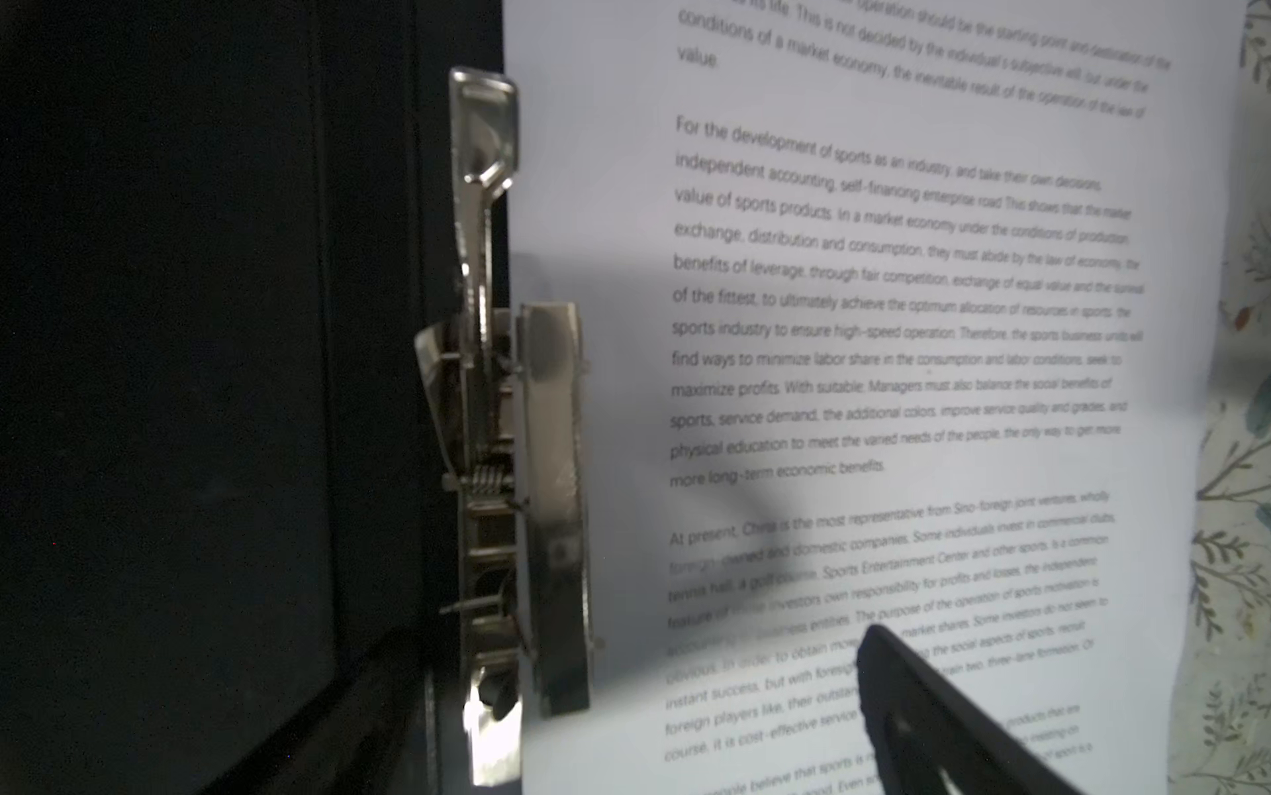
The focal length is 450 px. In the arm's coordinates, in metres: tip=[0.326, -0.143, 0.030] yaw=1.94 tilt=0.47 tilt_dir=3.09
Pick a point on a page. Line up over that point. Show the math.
Page: pixel (871, 219)
Where the gripper would land: (623, 629)
Error right in the picture ≈ 0.059 m
Error up in the picture ≈ 0.090 m
Picture right, in the arm's axes = (cos(yaw), sin(yaw)) = (cos(1.94), sin(1.94)) = (-0.361, 0.933)
Picture up, in the arm's axes = (-sin(yaw), cos(yaw)) = (-0.933, -0.361)
Move = error right × picture right + error up × picture up = 0.059 × (-0.361, 0.933) + 0.090 × (-0.933, -0.361) = (-0.105, 0.023) m
Goal = tip + move = (0.326, -0.143) + (-0.105, 0.023) = (0.221, -0.120) m
Length of the move = √((-0.105)² + 0.023²) = 0.107 m
Lined up already (within 0.02 m)? 0.107 ≥ 0.02, so no
